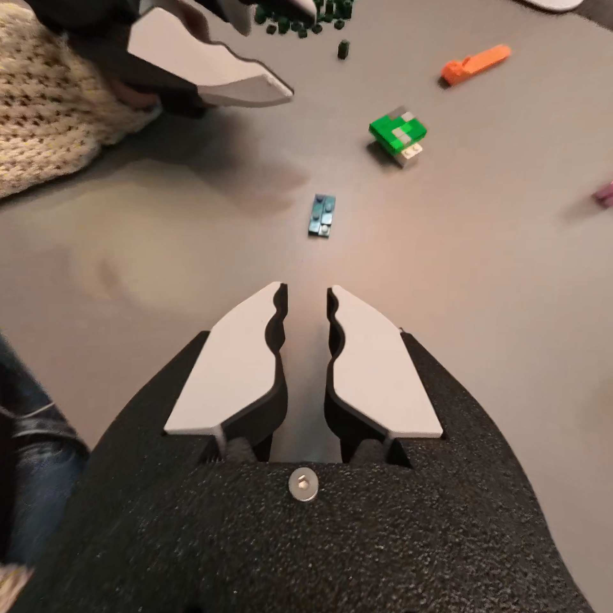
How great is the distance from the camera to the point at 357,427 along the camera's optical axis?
68 millimetres

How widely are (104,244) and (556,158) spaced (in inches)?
14.49

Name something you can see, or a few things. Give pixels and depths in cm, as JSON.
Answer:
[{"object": "dark green plate", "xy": [321, 215], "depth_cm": 19.4}]

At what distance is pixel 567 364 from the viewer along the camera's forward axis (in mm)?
168

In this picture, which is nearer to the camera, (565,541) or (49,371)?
(565,541)

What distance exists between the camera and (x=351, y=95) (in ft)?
0.767

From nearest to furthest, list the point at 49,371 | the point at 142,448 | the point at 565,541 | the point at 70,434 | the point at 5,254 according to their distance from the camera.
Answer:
the point at 142,448 → the point at 565,541 → the point at 49,371 → the point at 5,254 → the point at 70,434

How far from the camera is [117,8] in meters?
0.139

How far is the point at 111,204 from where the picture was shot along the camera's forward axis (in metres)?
0.207

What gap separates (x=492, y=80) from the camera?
0.236m

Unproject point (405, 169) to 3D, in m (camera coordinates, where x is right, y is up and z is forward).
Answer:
(0.082, 0.113, 0.212)

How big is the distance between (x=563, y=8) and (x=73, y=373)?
0.538m

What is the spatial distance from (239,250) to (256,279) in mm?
27

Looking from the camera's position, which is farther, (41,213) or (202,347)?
(41,213)

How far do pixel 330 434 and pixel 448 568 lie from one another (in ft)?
0.413

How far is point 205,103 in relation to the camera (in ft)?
0.560

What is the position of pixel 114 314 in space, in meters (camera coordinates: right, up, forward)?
(-0.136, -0.005, 0.182)

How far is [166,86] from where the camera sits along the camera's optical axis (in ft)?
0.490
